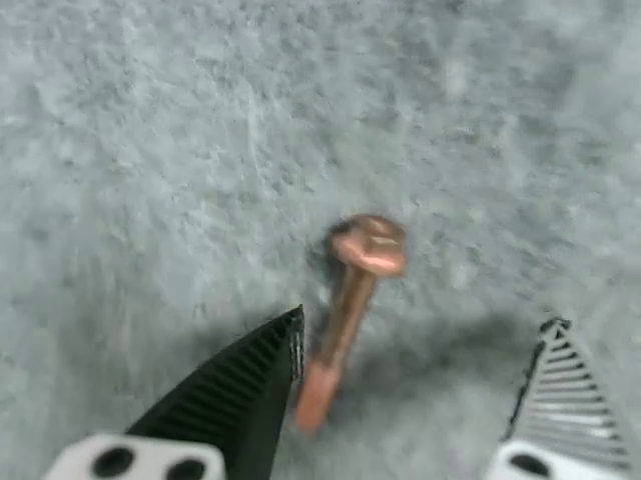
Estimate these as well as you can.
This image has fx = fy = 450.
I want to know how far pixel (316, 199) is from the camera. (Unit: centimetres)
12.5cm
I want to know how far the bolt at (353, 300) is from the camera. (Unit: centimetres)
12.8cm
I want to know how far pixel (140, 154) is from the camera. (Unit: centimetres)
12.4cm
